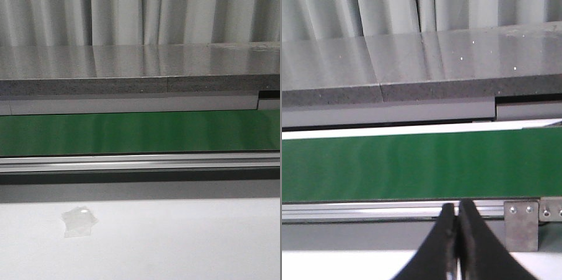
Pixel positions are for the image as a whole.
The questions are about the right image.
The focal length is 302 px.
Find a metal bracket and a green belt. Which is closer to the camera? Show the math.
Metal bracket: pixel (521, 224), depth: about 29.4 cm
Green belt: pixel (420, 164), depth: about 35.8 cm
Comparison: 29.4 < 35.8
Closer: metal bracket
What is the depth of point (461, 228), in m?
0.092
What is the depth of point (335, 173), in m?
0.359
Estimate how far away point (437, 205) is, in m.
0.302
